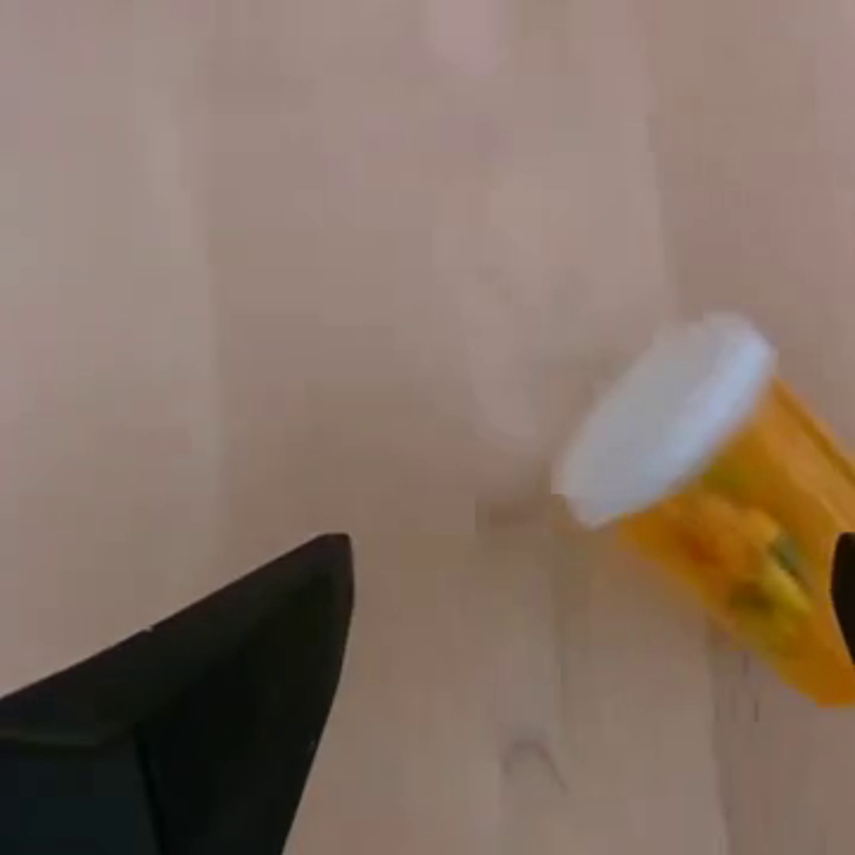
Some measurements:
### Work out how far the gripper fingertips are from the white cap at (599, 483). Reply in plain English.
The Euclidean distance from the gripper fingertips to the white cap is 0.029 m.

